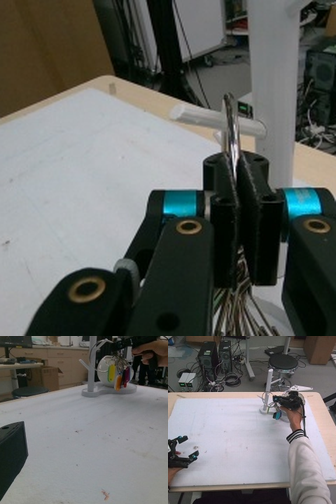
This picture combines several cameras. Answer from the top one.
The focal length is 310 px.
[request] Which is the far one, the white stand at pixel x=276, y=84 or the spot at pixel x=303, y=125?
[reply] The spot at pixel x=303, y=125 is the farther one.
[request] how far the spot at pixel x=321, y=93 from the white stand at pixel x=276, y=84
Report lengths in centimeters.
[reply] The distance is about 153.1 cm.
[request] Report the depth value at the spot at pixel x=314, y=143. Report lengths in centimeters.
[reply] It's 140.7 cm away.
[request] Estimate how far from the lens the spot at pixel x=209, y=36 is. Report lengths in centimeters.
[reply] Roughly 238.3 cm.
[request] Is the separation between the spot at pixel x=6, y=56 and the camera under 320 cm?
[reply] yes
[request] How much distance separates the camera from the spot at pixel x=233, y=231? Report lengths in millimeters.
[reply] It's 79 mm away.
